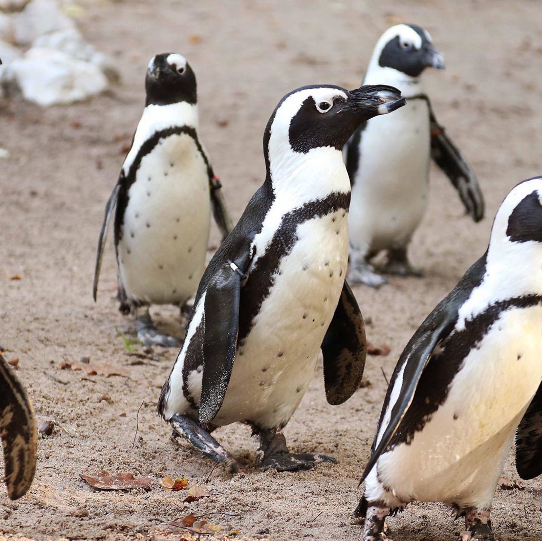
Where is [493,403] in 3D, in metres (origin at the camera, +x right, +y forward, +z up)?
(0.64, 5.04, -0.38)

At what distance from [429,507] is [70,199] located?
357 inches

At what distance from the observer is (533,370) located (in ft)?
16.6

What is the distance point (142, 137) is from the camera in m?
9.12

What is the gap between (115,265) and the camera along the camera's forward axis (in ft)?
41.8

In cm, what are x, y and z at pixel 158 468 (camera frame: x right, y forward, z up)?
(-42, 649, -74)

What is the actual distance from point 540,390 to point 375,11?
21.4 m

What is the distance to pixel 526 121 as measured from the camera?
19.9m

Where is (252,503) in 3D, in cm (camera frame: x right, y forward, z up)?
(-6, 575, -77)

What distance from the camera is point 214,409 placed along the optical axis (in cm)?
586

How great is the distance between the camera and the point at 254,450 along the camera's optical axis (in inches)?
284

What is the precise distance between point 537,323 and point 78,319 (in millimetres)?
5515

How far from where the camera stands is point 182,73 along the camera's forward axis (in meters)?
9.30

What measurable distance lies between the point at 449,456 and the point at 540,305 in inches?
22.3

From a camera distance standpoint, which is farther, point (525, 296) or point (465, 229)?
point (465, 229)

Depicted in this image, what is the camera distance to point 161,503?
5628 millimetres

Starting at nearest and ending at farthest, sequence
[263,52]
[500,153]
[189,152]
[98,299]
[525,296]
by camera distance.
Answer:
[525,296] < [189,152] < [98,299] < [500,153] < [263,52]

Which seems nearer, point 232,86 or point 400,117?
point 400,117

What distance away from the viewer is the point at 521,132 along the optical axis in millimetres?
19253

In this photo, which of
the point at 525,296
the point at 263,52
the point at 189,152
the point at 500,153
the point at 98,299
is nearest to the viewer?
the point at 525,296

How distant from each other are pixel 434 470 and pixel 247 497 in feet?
2.92

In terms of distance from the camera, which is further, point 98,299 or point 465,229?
point 465,229

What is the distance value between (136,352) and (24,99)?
940 cm
